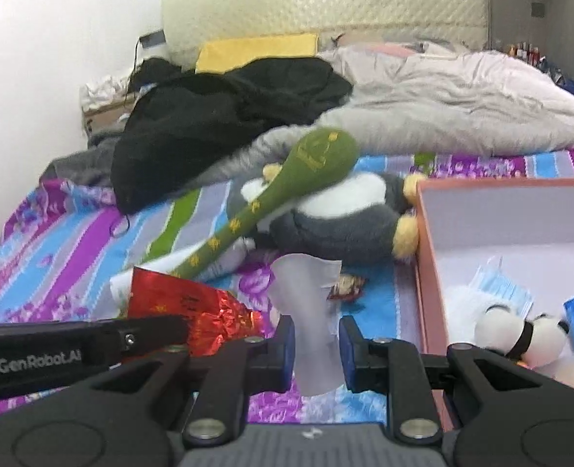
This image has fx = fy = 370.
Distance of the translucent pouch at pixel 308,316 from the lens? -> About 15.3 cm
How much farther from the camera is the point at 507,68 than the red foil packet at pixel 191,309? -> About 84.5 cm
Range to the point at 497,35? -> About 156.6 cm
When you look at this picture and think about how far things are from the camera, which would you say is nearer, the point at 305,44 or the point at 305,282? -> The point at 305,282
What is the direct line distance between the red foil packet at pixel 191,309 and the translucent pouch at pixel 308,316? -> About 7.9 cm
